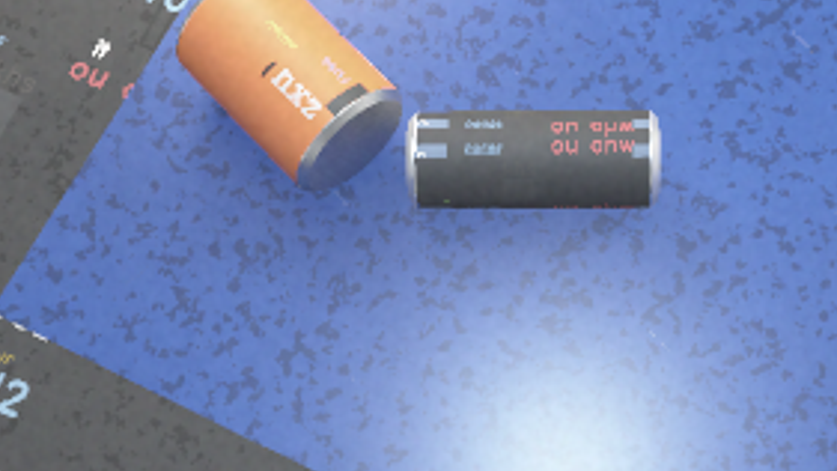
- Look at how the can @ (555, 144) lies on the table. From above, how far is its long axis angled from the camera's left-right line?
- 2°
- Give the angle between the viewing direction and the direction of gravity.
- 20°
